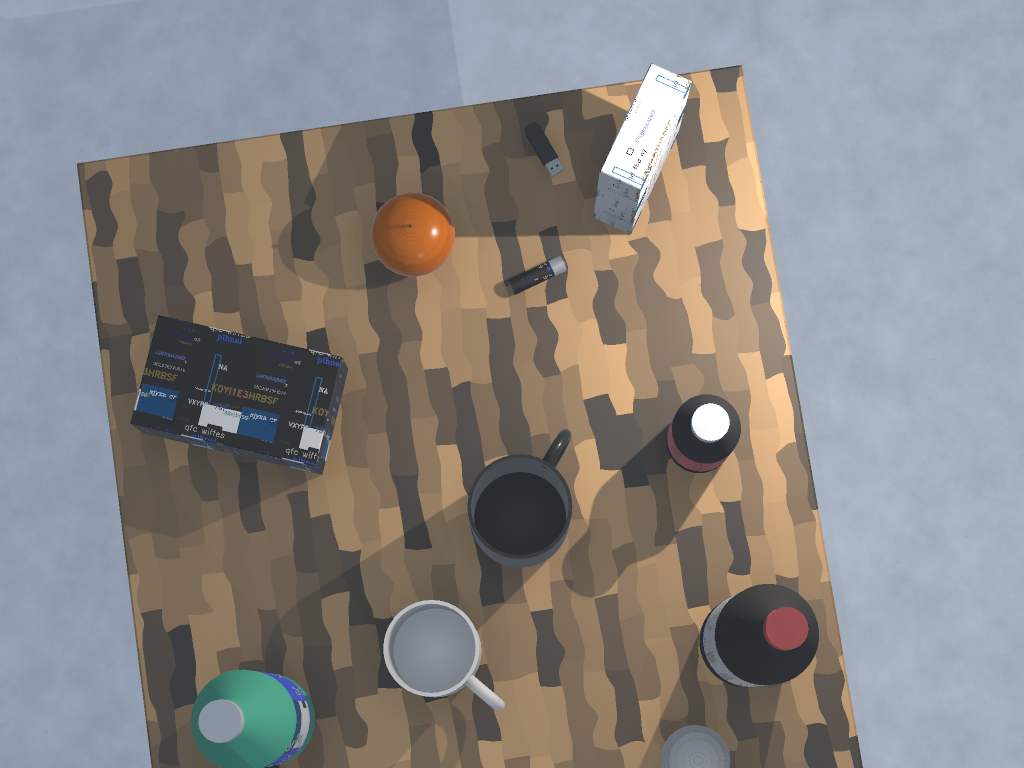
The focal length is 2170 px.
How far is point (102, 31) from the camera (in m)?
2.882
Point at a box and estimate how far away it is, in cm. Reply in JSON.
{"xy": [641, 148], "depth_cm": 172.0}
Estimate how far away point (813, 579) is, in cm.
183.2
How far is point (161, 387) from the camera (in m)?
1.793
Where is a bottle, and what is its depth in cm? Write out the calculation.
Pixel: (703, 433)
Edges: (675, 415), (731, 452)
Size in the image = sqrt((731 - 675)^2 + (452 - 415)^2) = 67 px
True size ≈ 5.4 cm
Depth = focal length * true size / size in the image = 2170 * 5.4 / 67 = 174.9 cm
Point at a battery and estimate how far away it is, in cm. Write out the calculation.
Pixel: (537, 275)
Edges: (510, 287), (564, 262)
Size in the image = sqrt((564 - 510)^2 + (287 - 262)^2) = 60 px
True size ≈ 5.2 cm
Depth = focal length * true size / size in the image = 2170 * 5.2 / 60 = 188.1 cm
